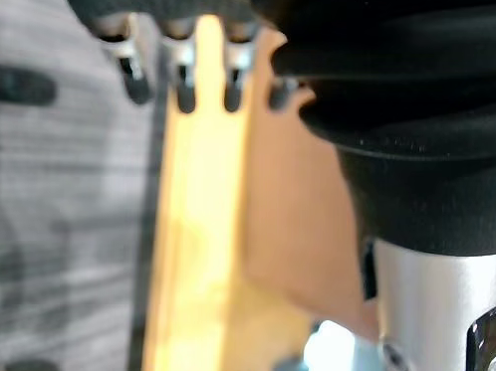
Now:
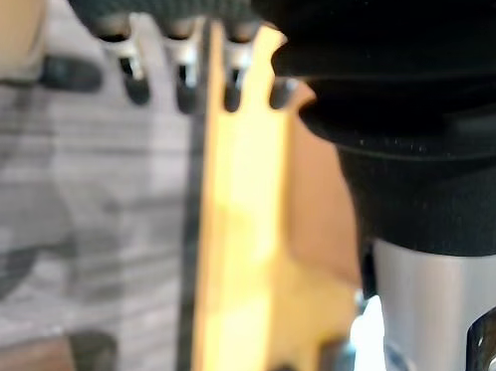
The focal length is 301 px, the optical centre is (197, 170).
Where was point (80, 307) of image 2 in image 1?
[21, 335]
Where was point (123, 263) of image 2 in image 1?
[70, 285]
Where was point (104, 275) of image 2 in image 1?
[49, 298]
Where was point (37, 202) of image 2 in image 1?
out of view
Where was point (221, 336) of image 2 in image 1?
[171, 362]
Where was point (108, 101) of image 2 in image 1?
[60, 115]
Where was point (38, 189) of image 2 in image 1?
out of view
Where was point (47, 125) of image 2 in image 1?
out of view
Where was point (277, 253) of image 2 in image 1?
[230, 273]
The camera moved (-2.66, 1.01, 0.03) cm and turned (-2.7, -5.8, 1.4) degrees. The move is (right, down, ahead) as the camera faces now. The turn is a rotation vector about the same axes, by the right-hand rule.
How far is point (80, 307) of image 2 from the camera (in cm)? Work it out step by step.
Match in image 1: (21, 335)
Lens distortion: small
With the camera's turn undone = (21, 335) rotated by (2.7, 5.8, -1.4) degrees = (67, 313)
Shift in x = 67 - 80 = -13 px
Pixels from centre = 67 - 197 = -130 px
Depth = (focal length * move right - pixels from centre * move ahead) / shift = (301 * (-2.66) - (-130) * 0.03) / (-13) = (-800.66 - (-3.9)) / (-13) = -796.76 / (-13) = 61.3 cm
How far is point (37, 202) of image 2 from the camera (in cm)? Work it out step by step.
Match in image 1: out of view, so can't triangulate
Depth: about 54.3 cm
